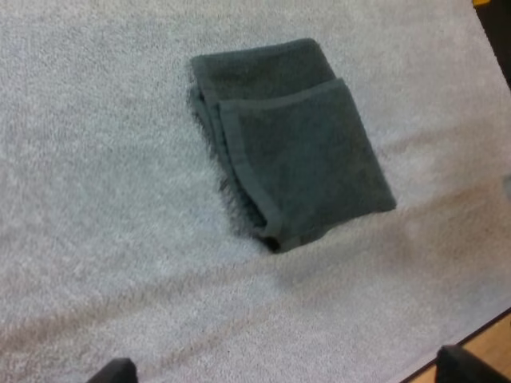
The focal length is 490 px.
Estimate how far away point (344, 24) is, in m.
0.458
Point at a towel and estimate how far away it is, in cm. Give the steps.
Position in the image: (283, 123)
Edges: (251, 50), (326, 230)
Size in pixels = sqrt((326 - 251)**2 + (230 - 50)**2) = 195 px
Real size ~ 15.8 cm
Depth = focal length * real size / size in pixels = 490 * 15.8 / 195 = 39.7 cm
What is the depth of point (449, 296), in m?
0.452
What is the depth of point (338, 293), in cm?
39.4
